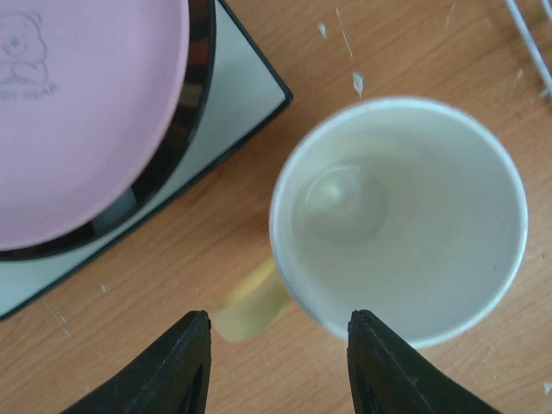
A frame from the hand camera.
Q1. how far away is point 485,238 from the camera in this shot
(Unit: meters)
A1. Approx. 0.116 m.

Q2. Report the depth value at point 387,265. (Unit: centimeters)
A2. Approx. 16.3 cm.

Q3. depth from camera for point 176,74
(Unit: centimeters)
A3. Approx. 14.5 cm.

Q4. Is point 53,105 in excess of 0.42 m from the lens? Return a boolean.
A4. False

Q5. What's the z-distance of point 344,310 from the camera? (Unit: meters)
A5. Approx. 0.126 m.

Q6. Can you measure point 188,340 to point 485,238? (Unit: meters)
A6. Approx. 0.103 m.

